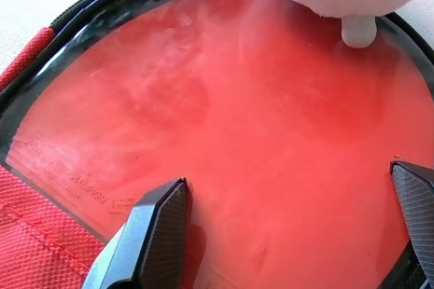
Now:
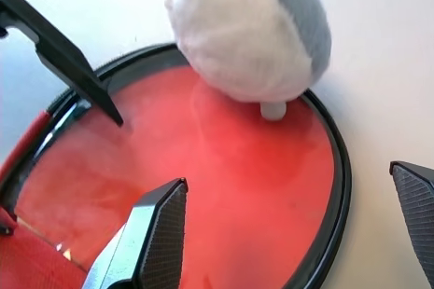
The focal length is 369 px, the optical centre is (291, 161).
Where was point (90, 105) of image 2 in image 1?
[111, 24]
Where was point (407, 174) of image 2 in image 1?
on the gripper
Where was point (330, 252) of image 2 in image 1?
out of view
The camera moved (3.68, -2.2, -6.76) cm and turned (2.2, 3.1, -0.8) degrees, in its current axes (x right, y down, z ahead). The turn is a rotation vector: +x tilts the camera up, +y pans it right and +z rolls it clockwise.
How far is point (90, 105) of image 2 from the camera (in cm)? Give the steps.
Match in image 1: (111, 24)
Lens distortion: small
With the camera's turn undone = (111, 24) rotated by (-2.2, -3.1, 0.8) degrees = (90, 34)
Disparity in y = 34 - 105 = -71 px
Pixels from centre = 34 - 161 = -127 px
Depth = (focal length × move down - pixels from centre × move ahead) / disparity = (369 × (-2.2) - (-127) × (-6.76)) / (-71) = (-811.8 - 858.52) / (-71) = -1670.32 / (-71) = 23.5 cm
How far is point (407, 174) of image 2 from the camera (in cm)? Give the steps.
Match in image 1: it moves with the camera, so can't triangulate
Estimated depth ≈ 11.8 cm
